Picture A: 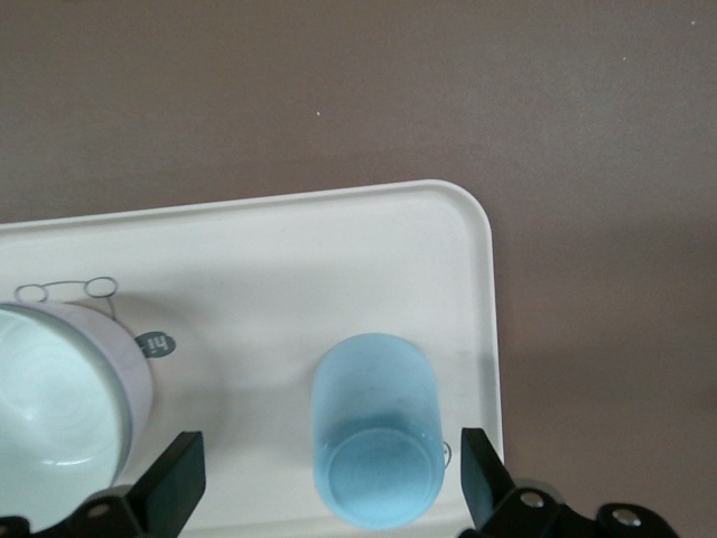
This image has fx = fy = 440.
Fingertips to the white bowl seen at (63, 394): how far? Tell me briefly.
175 mm from the fingertips.
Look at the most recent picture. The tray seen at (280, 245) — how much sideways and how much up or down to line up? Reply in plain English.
36 mm to the left and 71 mm up to line up with the tray seen at (280, 245).
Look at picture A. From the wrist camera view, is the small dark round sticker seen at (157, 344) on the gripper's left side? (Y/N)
Y
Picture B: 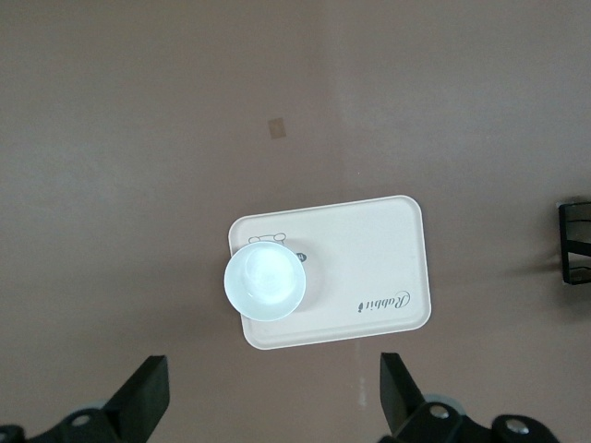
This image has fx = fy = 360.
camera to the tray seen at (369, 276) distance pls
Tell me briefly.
Approximately 576 mm.
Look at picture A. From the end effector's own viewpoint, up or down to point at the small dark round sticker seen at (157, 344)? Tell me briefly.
Up, in the image.
